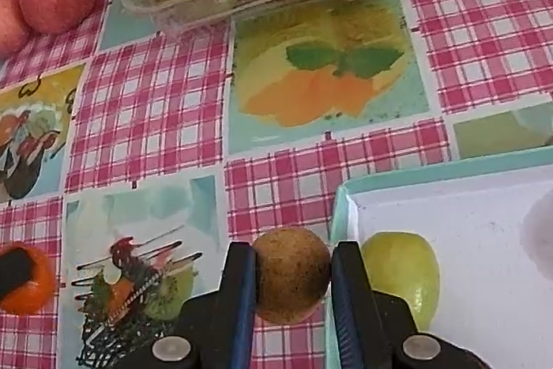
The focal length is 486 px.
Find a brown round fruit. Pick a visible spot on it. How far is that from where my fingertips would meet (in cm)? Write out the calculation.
Where the fingertips would meet: pixel (291, 266), depth ~ 12.9 cm
Brown round fruit: pixel (290, 272), depth ~ 12.2 cm
Ahead = object depth - fingertip depth = 12.2 - 12.9 = -0.7 cm
Right of the fingertips ~ 0.0 cm
Down from the fingertips ~ 0.0 cm
Distance = sqrt(ahead**2 + right**2 + down**2) = sqrt((-0.7)**2 + 0.0**2 + 0.0**2) = 0.7 cm
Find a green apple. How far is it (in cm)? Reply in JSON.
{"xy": [405, 275], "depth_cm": 17.9}
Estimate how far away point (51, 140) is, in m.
0.333
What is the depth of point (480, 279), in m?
0.200
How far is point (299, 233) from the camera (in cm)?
13.1
